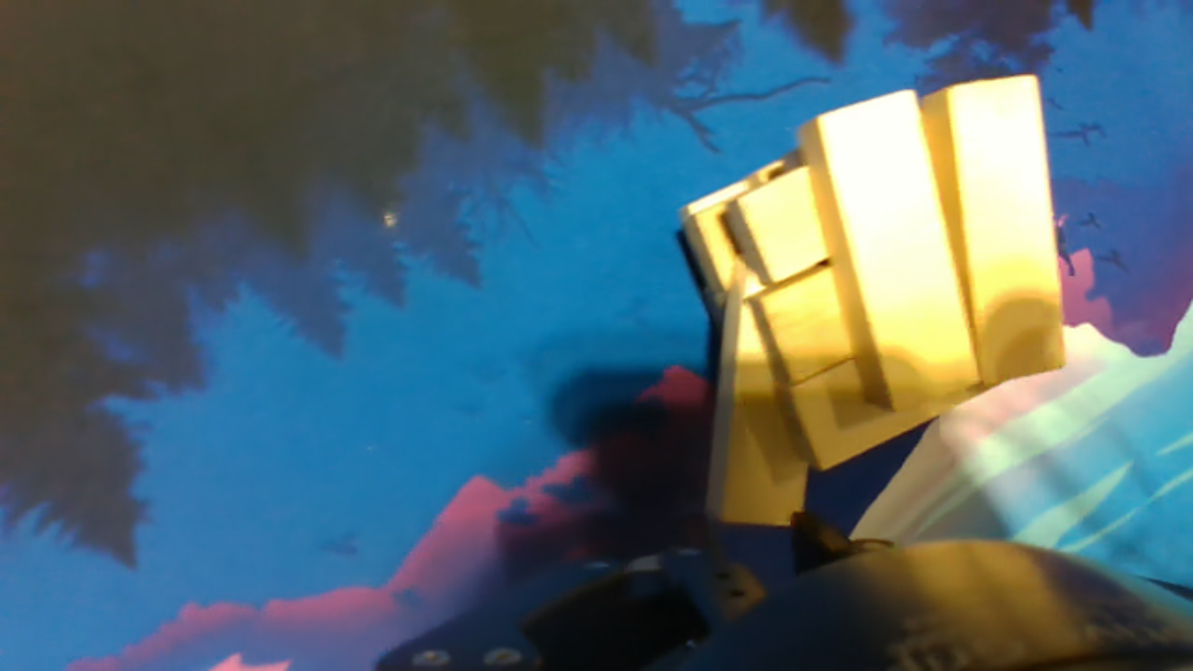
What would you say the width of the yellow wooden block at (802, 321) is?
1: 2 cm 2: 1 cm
1

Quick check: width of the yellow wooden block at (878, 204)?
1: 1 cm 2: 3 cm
2

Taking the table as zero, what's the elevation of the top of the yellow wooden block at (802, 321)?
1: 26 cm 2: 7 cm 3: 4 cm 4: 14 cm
2

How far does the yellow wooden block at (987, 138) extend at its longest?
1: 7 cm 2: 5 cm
1

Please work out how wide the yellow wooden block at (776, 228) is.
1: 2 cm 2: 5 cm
1

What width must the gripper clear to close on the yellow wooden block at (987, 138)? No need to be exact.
3 cm

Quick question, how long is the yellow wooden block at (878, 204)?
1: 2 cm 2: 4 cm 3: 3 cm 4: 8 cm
4

